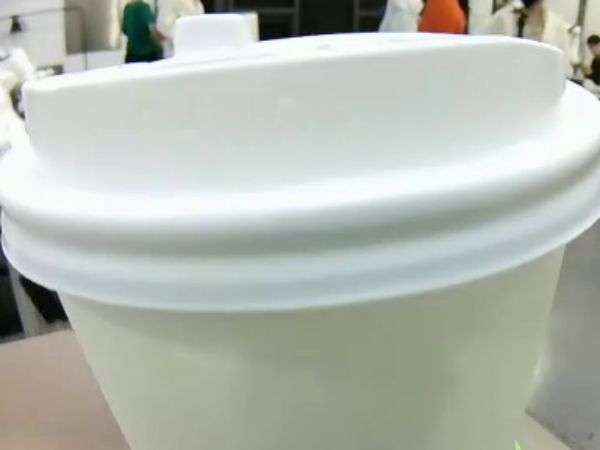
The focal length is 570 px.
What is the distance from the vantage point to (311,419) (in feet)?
0.211

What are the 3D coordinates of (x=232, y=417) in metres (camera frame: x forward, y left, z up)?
(0.065, 0.008, -0.023)

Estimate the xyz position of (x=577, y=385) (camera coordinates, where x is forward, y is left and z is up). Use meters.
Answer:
(2.254, -1.236, -0.694)

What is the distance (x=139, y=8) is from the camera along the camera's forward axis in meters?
4.431

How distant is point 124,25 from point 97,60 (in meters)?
1.536

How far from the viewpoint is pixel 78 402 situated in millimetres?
758

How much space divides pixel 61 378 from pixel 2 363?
0.131 m

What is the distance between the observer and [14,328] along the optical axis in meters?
2.260

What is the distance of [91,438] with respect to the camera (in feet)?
2.258

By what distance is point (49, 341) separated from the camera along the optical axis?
0.901 m

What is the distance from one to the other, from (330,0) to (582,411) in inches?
223.53

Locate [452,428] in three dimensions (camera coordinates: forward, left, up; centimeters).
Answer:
(7.0, -2.0, -2.7)

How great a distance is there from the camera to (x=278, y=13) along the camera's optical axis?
249.56 inches

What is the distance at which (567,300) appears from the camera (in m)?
2.953

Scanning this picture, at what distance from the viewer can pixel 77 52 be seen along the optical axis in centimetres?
577.6

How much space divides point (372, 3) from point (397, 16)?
3.273m
